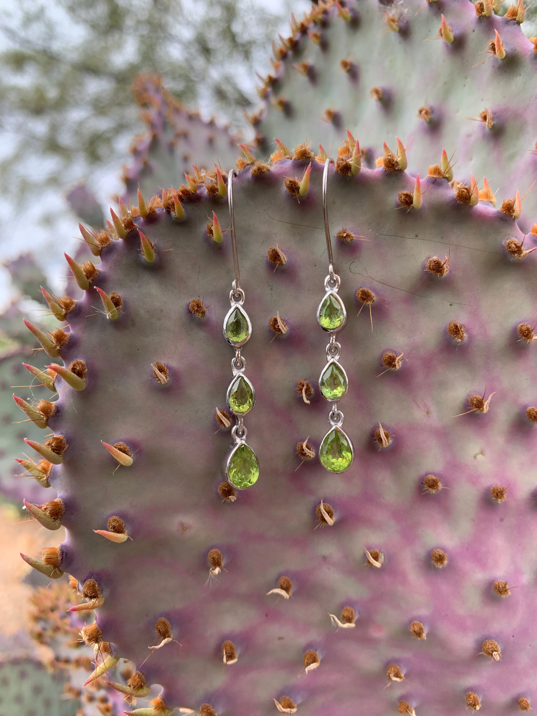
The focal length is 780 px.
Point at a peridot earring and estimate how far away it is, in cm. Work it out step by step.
Position in the image: (238, 386)
Edge pixels: (232, 171), (243, 489)
Size in pixels = sqrt((243 - 232)^2 + (489 - 171)^2) = 318 px
Actual size: about 5.7 cm
Depth = focal length * actual size / size in pixels = 780 * 5.7 / 318 = 14.0 cm
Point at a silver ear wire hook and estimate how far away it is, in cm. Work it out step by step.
Position in the image: (232, 220)
Edge pixels: (230, 170), (233, 292)
Size in pixels = sqrt((233 - 230)^2 + (292 - 170)^2) = 122 px
Actual size: about 2.2 cm
Depth = focal length * actual size / size in pixels = 780 * 2.2 / 122 = 14.1 cm
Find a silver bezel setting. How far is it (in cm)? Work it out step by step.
Position in the image: (232, 453)
Edge pixels: (230, 484), (237, 426)
Size in pixels = sqrt((237 - 230)^2 + (484 - 426)^2) = 58 px
Actual size: about 1.1 cm
Depth = focal length * actual size / size in pixels = 780 * 1.1 / 58 = 14.8 cm
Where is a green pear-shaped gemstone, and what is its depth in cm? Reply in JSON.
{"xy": [336, 451], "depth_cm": 14.1}
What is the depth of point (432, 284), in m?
0.15
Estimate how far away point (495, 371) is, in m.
0.15
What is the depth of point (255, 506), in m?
0.15
